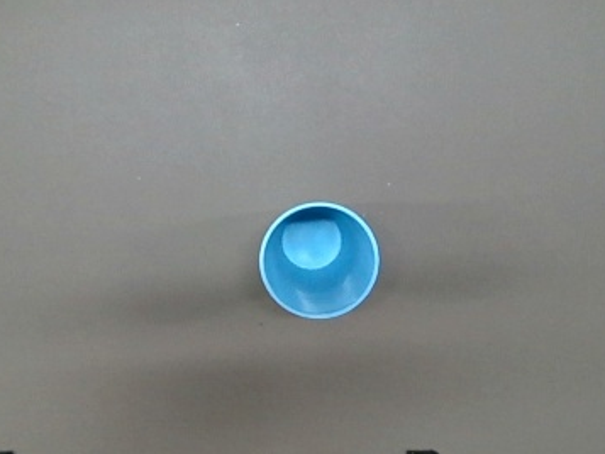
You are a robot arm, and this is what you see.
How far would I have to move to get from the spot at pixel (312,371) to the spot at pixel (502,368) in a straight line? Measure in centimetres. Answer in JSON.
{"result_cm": 15.7}
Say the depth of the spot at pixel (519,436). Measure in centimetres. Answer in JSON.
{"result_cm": 56.4}
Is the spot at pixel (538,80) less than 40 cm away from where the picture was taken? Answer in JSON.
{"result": false}
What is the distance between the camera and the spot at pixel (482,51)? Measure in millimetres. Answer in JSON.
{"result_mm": 522}
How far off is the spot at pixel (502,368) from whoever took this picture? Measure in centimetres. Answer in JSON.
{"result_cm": 55.6}
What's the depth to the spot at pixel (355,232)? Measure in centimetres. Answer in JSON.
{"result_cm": 49.0}
